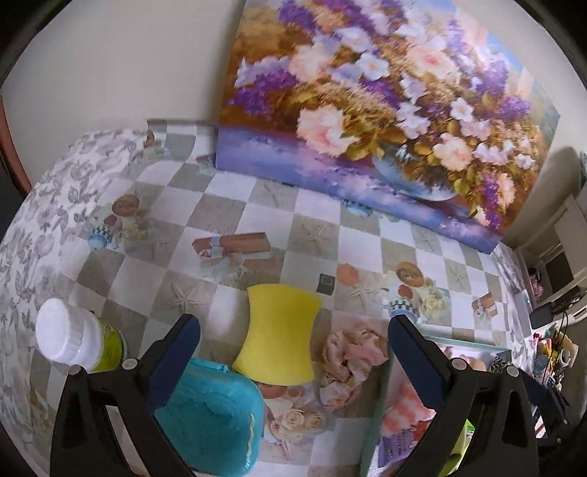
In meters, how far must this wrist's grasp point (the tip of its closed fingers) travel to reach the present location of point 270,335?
0.078

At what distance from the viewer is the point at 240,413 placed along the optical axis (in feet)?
0.366

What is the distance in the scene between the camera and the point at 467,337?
26.2 centimetres

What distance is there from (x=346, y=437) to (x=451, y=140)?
0.417 meters

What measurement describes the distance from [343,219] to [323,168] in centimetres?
8.1

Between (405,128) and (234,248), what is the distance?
285 mm

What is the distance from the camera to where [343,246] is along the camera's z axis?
0.976 ft

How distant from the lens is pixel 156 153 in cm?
33.1

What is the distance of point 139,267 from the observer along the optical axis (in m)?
0.229

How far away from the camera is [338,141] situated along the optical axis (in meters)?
0.283

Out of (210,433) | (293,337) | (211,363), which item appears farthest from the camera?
(293,337)

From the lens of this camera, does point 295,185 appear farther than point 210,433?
Yes

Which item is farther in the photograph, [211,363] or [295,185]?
[295,185]

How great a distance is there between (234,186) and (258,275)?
0.481 ft

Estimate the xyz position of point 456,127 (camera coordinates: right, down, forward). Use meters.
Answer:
(0.245, -0.187, 0.231)

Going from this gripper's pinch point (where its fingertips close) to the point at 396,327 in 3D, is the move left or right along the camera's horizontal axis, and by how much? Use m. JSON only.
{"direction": "right", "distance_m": 0.052}

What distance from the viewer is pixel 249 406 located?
11.7 cm

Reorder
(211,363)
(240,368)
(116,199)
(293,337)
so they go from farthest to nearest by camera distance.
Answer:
(116,199) → (293,337) → (240,368) → (211,363)

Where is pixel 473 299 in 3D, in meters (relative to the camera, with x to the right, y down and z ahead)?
(0.321, 0.083, 0.298)

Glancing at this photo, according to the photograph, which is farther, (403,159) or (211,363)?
(403,159)

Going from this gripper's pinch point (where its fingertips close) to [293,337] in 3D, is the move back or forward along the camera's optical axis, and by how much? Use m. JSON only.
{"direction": "forward", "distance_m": 0.068}

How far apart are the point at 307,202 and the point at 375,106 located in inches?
6.84

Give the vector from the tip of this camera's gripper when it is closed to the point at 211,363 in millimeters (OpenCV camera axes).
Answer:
(-54, 40, 1)

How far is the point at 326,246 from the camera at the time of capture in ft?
0.961

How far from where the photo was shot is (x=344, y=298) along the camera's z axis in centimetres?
26.0

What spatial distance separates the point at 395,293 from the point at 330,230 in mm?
125

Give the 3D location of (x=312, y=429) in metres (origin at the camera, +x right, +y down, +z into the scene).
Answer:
(0.020, 0.183, 0.179)
